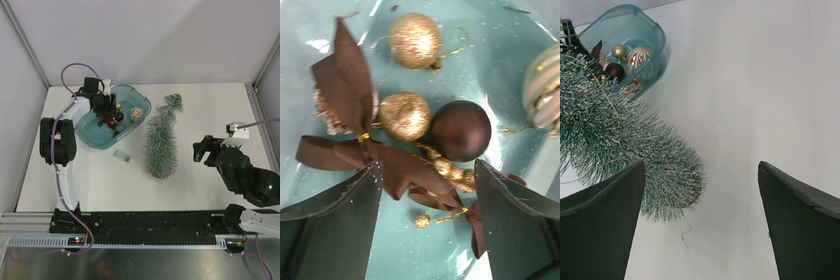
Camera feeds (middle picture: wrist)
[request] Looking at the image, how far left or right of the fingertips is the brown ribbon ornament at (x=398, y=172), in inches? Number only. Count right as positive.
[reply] -0.8
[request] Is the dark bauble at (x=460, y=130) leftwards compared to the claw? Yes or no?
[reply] no
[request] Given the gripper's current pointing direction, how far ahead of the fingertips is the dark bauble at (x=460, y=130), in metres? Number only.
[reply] 0.027
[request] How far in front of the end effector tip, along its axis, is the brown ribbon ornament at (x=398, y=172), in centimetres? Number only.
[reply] 0.7
